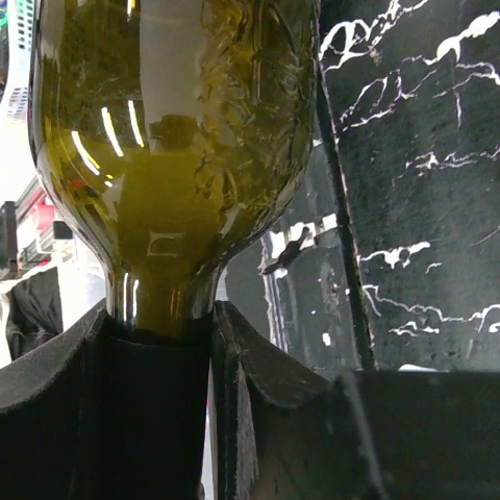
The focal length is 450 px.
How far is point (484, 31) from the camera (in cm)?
20.7
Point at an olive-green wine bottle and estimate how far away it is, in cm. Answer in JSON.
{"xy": [173, 98], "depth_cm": 9.5}
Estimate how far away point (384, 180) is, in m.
0.253
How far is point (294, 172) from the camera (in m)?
0.108
